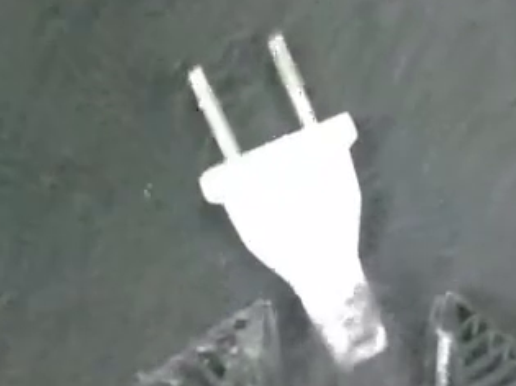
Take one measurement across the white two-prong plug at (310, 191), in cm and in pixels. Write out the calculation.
Physical size ≈ 2.2 cm
Opposite edges: (245, 244), (351, 159)
Size in pixels = sqrt((351 - 245)^2 + (244 - 159)^2) = 136 px
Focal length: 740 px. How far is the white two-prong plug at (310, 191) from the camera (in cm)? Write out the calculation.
Depth = focal length * physical size / size in pixels = 740 * 2.2 / 136 = 12.0 cm
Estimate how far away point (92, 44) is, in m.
0.116
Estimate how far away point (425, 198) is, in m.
0.126
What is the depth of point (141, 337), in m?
0.126
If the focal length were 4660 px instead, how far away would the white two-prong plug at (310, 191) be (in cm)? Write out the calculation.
Depth = focal length * physical size / size in pixels = 4660 * 2.2 / 136 = 75.4 cm
